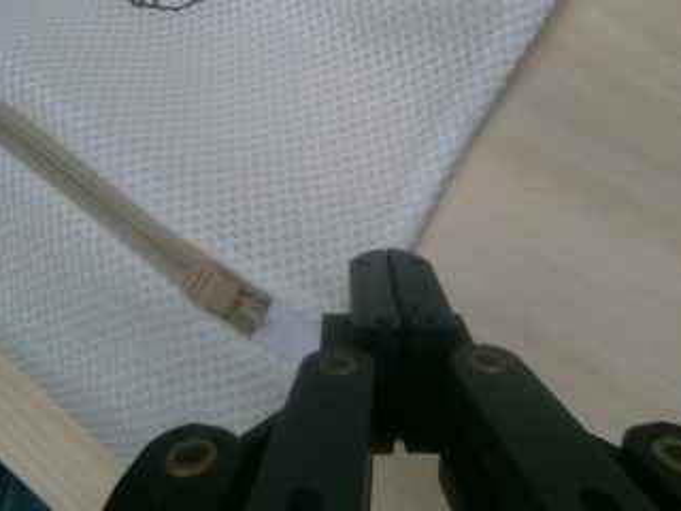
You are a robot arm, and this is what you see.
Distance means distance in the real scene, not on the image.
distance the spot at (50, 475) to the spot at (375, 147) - 6.4 in
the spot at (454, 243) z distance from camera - 6.1 in
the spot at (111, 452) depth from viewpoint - 6.0 in
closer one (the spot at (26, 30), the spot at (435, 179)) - the spot at (435, 179)
